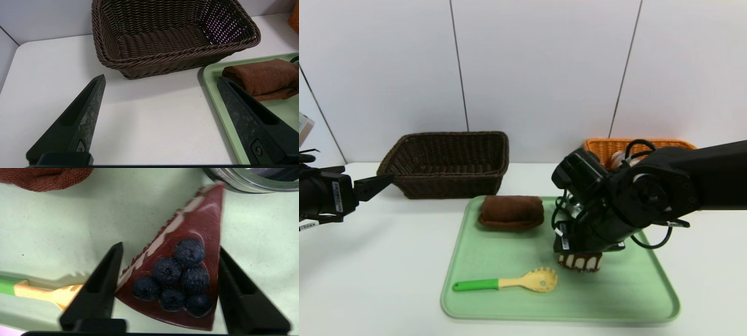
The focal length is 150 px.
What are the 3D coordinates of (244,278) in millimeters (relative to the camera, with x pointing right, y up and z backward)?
(53, -14, -84)

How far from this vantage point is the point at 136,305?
9.2 cm

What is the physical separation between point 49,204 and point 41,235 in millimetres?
31

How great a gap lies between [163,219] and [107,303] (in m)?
0.071

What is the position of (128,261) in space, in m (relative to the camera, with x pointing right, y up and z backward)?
(-0.020, -0.008, -0.131)

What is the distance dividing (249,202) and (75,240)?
5.47 inches

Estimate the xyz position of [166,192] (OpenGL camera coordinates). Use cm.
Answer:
(1.2, 4.4, -10.9)

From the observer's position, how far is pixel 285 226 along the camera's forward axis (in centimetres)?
10.5

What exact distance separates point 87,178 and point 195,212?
0.282ft

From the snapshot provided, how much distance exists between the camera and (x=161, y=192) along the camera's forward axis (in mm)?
109

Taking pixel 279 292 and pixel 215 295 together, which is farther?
pixel 279 292

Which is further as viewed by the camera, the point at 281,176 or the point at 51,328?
the point at 51,328

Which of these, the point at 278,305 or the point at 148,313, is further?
the point at 278,305

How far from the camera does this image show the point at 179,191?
10.8 cm

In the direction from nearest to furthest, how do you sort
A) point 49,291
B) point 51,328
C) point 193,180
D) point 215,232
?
1. point 215,232
2. point 193,180
3. point 49,291
4. point 51,328

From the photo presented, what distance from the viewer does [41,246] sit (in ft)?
0.455

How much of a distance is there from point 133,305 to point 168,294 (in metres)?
0.024

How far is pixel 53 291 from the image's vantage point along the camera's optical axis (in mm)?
137

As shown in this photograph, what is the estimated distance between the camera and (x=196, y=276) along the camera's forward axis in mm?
82

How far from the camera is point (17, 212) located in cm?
13.1

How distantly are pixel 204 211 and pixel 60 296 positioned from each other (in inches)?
5.38

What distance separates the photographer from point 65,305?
139mm

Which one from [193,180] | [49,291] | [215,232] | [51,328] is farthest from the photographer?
[51,328]
